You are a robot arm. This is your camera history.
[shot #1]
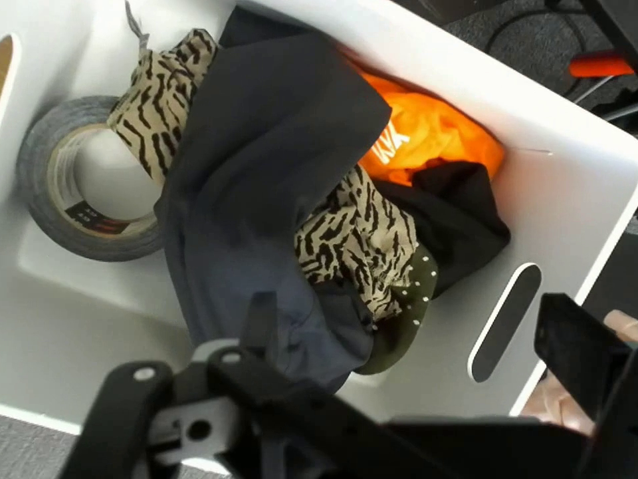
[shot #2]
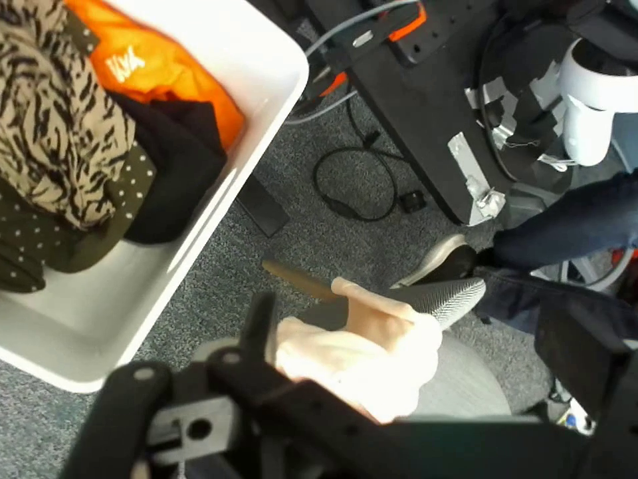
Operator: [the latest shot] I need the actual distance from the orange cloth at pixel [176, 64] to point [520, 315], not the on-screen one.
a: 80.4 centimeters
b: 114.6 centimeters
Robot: a
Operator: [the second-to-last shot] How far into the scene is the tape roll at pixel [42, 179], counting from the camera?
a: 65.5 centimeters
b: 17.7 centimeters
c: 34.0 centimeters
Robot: c
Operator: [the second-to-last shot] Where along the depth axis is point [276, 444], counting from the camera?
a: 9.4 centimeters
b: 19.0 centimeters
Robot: a
